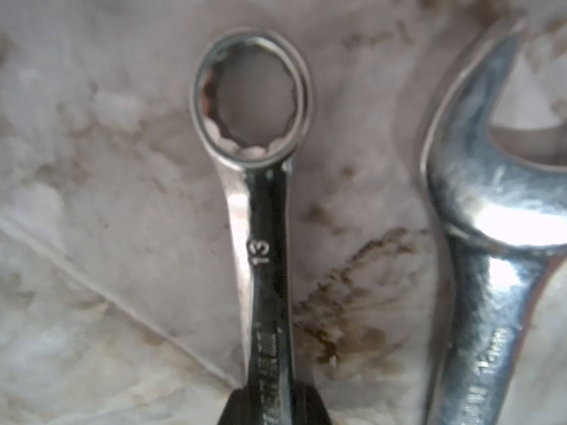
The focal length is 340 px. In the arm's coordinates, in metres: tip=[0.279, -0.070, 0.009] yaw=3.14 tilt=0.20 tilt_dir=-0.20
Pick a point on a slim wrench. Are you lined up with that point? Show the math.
Slim wrench: pixel (519, 212)
Going straight down, the gripper lands at: (276, 403)
Error right in the picture ~ 0.043 m
Error up in the picture ~ 0.061 m
Picture right, in the arm's axes = (cos(yaw), sin(yaw)) = (cos(3.14), sin(3.14)) = (-1.000, 0.002)
Picture up, in the arm's axes = (-sin(yaw), cos(yaw)) = (-0.002, -1.000)
Move = error right * picture right + error up * picture up = 0.043 * (-1.000, 0.002) + 0.061 * (-0.002, -1.000) = (-0.043, -0.061) m
Goal = tip + move = (0.279, -0.070) + (-0.043, -0.061) = (0.236, -0.131) m
Distance to move = sqrt((-0.043)**2 + (-0.061)**2) = 0.075 m
Lined up (within 0.02 m)? 0.075 >= 0.02, so no
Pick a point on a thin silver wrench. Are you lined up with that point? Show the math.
Thin silver wrench: pixel (252, 168)
Going straight down, the gripper lands at: (276, 403)
Error right in the picture ~ -0.003 m
Error up in the picture ~ 0.066 m
Picture right, in the arm's axes = (cos(yaw), sin(yaw)) = (cos(3.14), sin(3.14)) = (-1.000, 0.002)
Picture up, in the arm's axes = (-sin(yaw), cos(yaw)) = (-0.002, -1.000)
Move = error right * picture right + error up * picture up = -0.003 * (-1.000, 0.002) + 0.066 * (-0.002, -1.000) = (0.003, -0.066) m
Goal = tip + move = (0.279, -0.070) + (0.003, -0.066) = (0.282, -0.136) m
Distance to move = sqrt(0.003**2 + (-0.066)**2) = 0.066 m
Lined up (within 0.02 m)? 0.066 >= 0.02, so no
